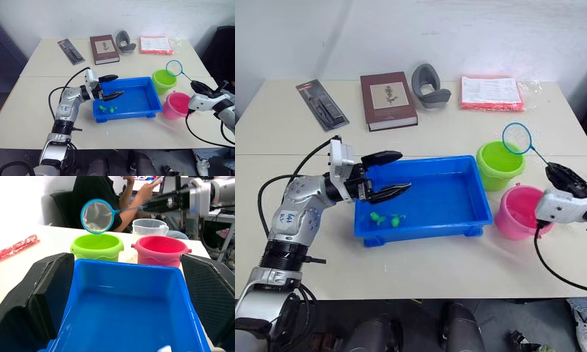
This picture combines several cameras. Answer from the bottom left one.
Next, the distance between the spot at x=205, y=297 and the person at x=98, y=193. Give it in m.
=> Best guess: 0.901 meters.
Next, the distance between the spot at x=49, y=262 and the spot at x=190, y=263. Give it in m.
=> Best guess: 0.072 meters.
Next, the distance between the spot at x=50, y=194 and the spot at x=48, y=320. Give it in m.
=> Best guess: 0.924 meters.
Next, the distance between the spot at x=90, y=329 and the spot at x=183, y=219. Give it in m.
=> Best guess: 0.297 meters.
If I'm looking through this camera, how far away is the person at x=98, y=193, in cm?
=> The person at x=98, y=193 sits about 86.8 centimeters away.
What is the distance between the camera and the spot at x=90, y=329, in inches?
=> 9.9 inches or so.
